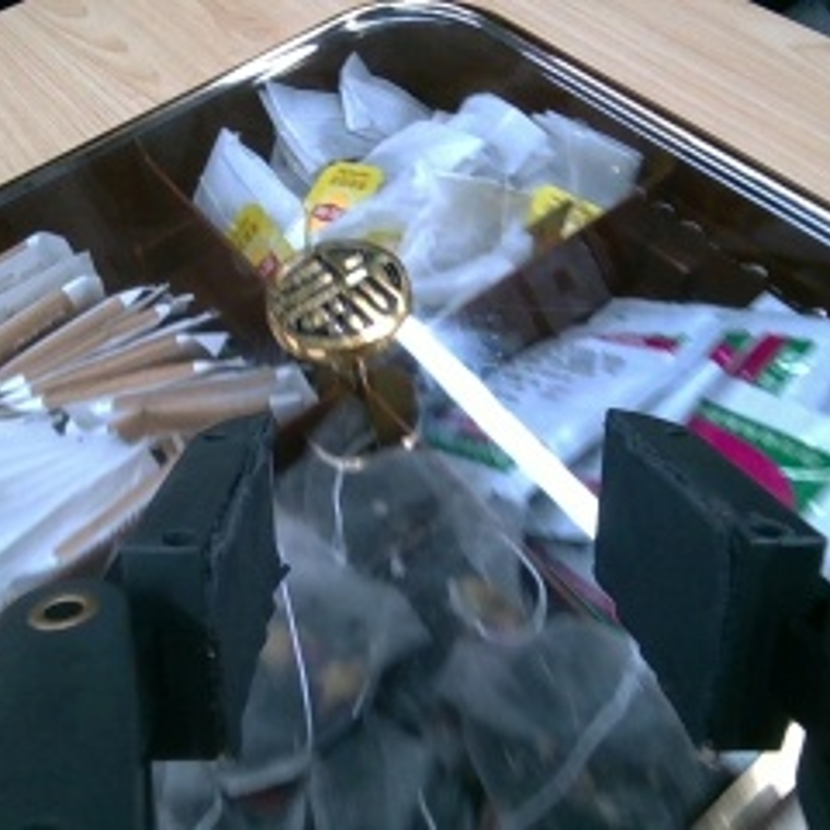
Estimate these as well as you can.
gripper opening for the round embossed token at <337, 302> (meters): 0.03
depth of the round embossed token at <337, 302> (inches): 7
